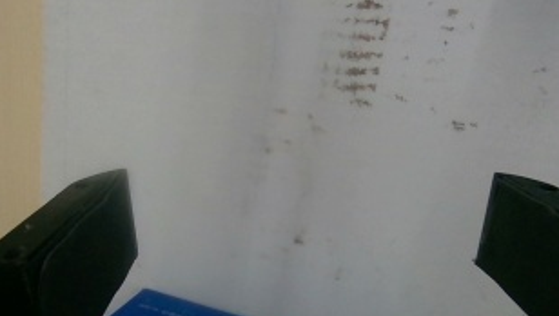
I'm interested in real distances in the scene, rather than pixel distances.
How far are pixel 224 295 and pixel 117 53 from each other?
0.219 m

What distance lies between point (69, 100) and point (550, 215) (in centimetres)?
35.2

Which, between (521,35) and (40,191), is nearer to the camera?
(521,35)

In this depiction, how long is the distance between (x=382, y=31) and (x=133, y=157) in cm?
21.8

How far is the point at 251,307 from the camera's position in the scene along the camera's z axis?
12.94 inches

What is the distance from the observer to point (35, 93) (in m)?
0.349

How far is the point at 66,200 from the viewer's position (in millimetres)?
79

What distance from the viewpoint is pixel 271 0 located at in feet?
0.943

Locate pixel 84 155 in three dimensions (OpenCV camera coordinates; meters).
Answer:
(-0.171, -0.002, 0.339)

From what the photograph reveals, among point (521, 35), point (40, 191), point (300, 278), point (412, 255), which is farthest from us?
point (40, 191)

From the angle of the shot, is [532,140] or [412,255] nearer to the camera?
[532,140]

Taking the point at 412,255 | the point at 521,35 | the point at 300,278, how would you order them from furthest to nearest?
the point at 300,278 > the point at 412,255 > the point at 521,35

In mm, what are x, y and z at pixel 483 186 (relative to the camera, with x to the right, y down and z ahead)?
(142, 20, 278)

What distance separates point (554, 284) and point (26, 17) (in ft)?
1.340

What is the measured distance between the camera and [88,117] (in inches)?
13.08

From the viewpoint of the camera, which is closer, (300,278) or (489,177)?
(489,177)

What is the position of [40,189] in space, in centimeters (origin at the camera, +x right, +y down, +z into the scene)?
(-22.1, 2.9, 35.5)

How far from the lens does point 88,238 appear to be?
74 millimetres

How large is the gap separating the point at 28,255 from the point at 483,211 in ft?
0.943

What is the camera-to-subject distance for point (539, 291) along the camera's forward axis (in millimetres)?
77

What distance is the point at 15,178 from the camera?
37.5 cm

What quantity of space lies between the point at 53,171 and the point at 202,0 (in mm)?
202

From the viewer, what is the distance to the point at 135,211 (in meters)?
0.337
